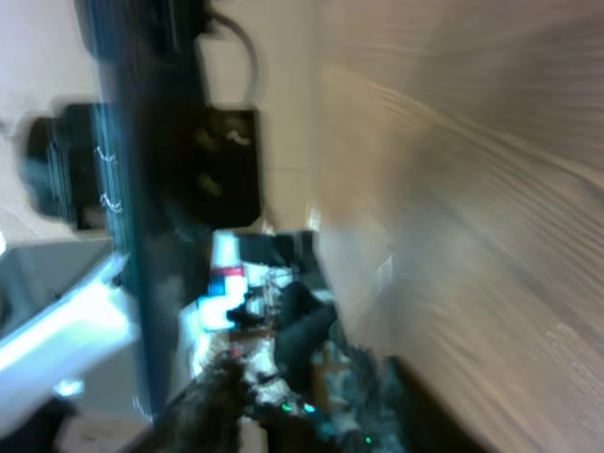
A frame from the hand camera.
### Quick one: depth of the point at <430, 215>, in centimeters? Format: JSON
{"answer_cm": 34.8}

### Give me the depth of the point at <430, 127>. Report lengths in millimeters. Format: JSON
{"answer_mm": 336}

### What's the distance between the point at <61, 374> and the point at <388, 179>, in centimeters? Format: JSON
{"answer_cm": 35.7}

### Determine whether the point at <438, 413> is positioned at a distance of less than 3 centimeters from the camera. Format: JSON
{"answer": false}

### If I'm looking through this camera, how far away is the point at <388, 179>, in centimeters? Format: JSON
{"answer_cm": 44.1}

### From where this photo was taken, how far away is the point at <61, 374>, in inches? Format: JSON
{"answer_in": 13.9}

